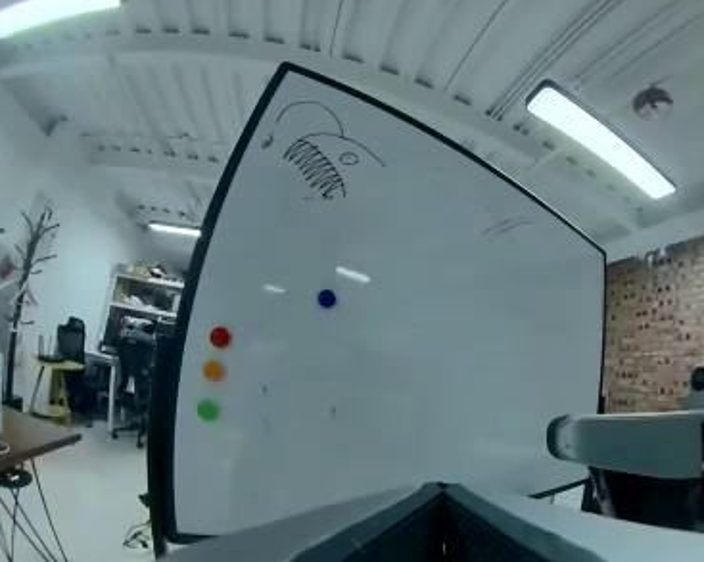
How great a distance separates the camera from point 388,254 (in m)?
0.566

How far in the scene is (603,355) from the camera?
2.447 feet

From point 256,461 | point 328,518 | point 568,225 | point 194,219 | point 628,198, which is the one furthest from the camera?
point 194,219

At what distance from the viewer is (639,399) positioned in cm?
139.9

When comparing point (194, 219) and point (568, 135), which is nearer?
point (568, 135)

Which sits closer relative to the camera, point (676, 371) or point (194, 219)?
point (676, 371)

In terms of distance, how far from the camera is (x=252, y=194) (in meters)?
0.516

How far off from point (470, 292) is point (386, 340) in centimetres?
23.4

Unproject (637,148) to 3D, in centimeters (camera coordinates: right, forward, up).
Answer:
(147.0, 108.6, 85.5)

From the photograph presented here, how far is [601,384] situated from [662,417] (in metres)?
1.013

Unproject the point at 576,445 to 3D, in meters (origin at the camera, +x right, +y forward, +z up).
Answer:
(0.102, 0.093, -0.076)

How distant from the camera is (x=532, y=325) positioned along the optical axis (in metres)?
0.652

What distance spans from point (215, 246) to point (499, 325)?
0.597 metres

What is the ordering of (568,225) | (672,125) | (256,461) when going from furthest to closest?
1. (672,125)
2. (568,225)
3. (256,461)

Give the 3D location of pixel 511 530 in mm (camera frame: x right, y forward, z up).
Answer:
(37, 48, -63)

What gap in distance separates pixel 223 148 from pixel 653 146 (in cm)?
366.2

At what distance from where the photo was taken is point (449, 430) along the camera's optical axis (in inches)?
20.41

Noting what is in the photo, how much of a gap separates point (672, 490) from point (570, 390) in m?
0.787

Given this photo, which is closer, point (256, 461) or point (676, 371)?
point (256, 461)

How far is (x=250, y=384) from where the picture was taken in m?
0.448

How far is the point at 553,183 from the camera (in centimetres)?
207.2

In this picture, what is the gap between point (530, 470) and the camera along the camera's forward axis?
0.555 metres

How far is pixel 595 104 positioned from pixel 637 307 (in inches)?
66.48
